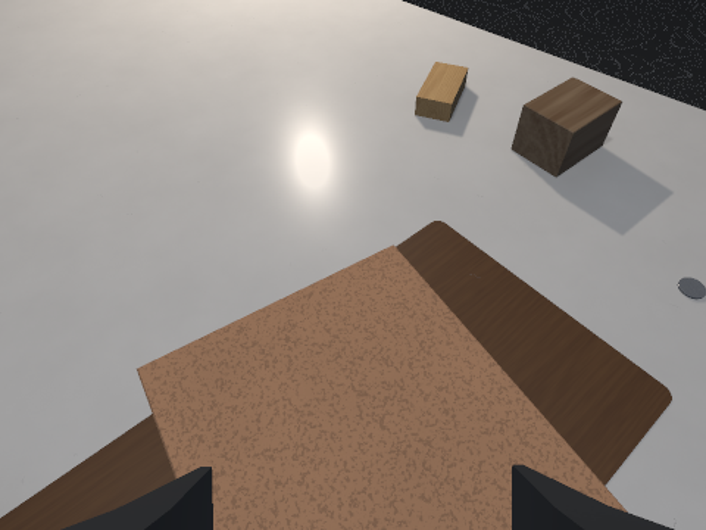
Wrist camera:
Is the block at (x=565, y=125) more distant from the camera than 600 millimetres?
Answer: no
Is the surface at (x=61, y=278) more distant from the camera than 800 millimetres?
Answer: no
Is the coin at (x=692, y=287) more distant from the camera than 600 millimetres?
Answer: no
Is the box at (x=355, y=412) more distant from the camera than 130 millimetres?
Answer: yes
